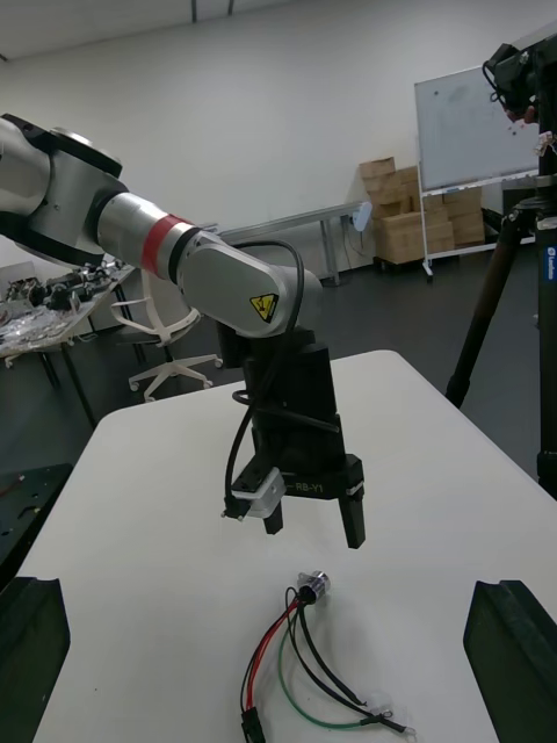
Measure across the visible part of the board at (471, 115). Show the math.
Physical size: about 95.9 cm
Edges: (463, 71), (484, 179)
Apparent size = sqrt((484 - 463)^2 + (179 - 71)^2) = 110 px
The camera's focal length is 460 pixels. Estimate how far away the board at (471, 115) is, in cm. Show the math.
Distance = focal length * physical size / apparent size = 460 * 95.9 / 110 = 401.0 cm
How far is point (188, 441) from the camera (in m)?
0.915
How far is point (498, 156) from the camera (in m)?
4.248
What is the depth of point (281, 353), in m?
0.413
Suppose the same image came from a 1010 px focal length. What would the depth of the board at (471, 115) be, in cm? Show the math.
Distance = focal length * physical size / apparent size = 1010 * 95.9 / 110 = 880.5 cm
